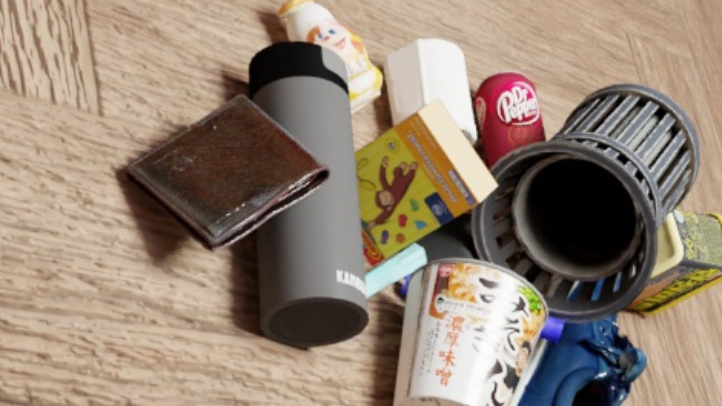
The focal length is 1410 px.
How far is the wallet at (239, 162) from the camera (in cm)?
104.6
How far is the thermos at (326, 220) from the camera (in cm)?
111.9
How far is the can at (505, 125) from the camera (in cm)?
141.1
